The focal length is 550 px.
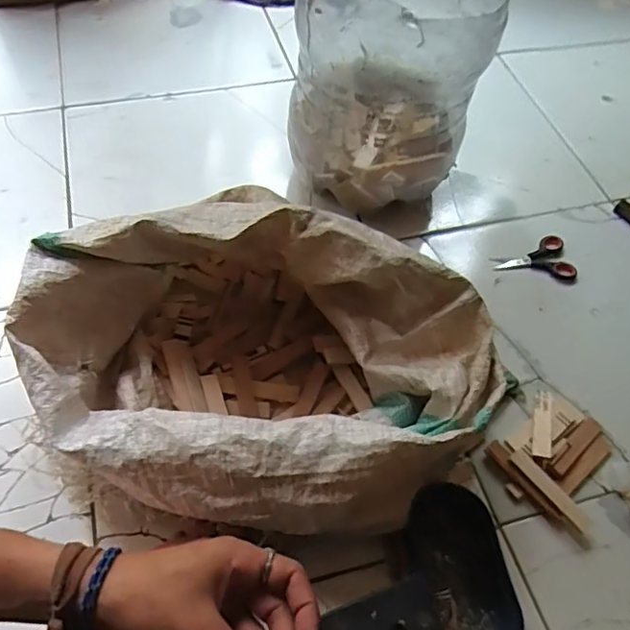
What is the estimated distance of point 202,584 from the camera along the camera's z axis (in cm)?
32.3

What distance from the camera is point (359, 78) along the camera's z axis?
2.043 ft

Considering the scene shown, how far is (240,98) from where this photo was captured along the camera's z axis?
0.965m

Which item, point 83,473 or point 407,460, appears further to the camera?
point 83,473

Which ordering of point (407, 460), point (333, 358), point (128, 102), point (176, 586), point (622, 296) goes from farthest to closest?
point (128, 102) > point (622, 296) > point (333, 358) > point (407, 460) > point (176, 586)

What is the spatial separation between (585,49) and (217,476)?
103.3cm

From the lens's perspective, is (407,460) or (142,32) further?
(142,32)

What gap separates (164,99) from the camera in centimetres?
93.2

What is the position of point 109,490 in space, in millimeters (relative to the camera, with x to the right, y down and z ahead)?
(-208, 177, 550)

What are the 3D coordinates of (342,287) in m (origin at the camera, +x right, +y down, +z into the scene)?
(0.028, -0.029, 0.583)

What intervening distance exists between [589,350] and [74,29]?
1012 millimetres

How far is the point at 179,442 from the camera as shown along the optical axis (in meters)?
0.470

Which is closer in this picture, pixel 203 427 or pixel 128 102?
pixel 203 427

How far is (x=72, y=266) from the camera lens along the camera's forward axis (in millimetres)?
540

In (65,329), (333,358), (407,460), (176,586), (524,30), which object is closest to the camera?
(176,586)

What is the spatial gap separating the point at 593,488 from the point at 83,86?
97.6cm

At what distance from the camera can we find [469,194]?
87.1cm

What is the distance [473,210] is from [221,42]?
1.932 ft

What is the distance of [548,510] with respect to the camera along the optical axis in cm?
58.5

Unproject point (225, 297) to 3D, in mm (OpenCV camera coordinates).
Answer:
(-113, -22, 690)

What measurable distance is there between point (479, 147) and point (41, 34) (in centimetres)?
74.2

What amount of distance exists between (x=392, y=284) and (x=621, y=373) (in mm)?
348

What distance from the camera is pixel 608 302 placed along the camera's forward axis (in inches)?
29.80
